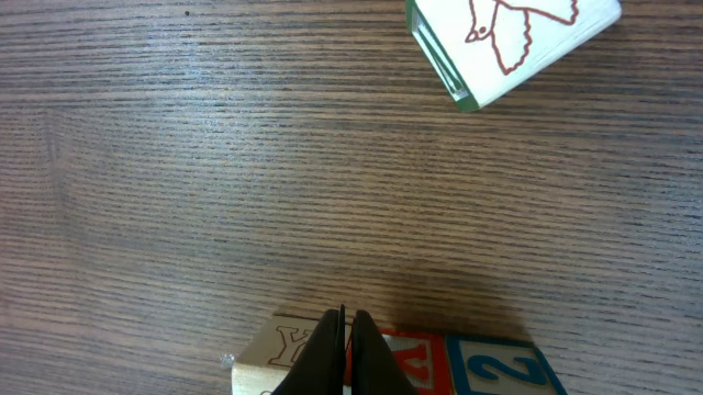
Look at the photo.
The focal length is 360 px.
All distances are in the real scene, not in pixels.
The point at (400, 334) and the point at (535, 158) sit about 6.9 centimetres from each other.
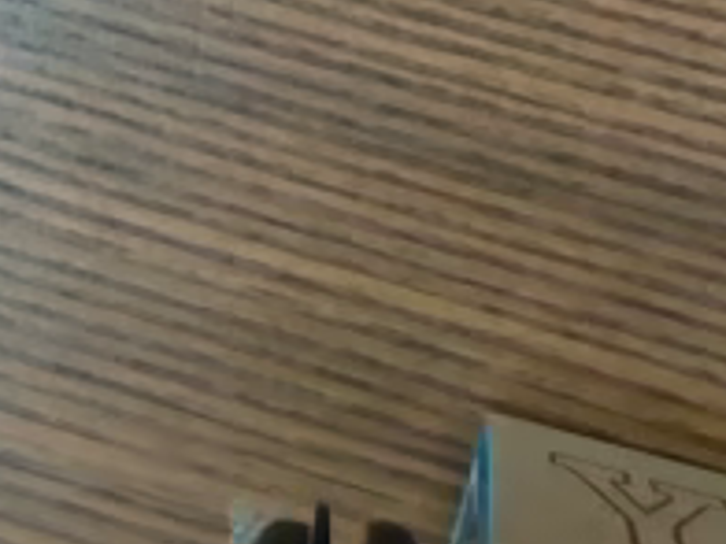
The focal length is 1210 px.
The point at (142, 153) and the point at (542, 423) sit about 4.7 centimetres from each other.
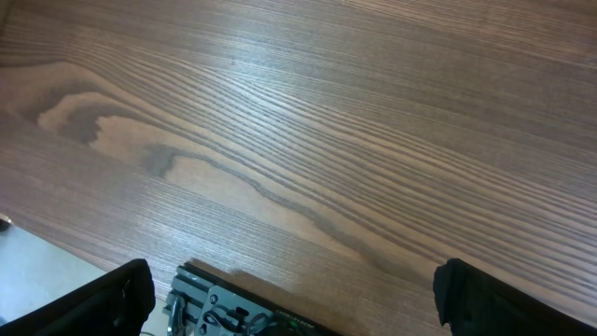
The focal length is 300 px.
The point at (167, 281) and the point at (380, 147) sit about 30.3 centimetres from each other.
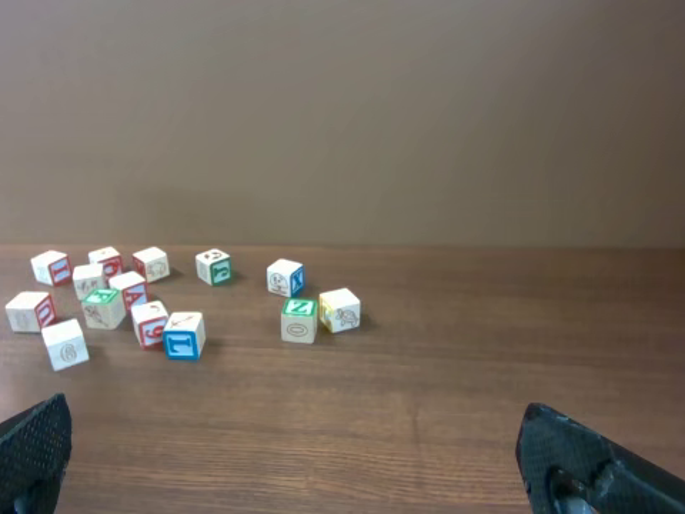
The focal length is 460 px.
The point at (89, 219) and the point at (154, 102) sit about 19.7 centimetres from each other.
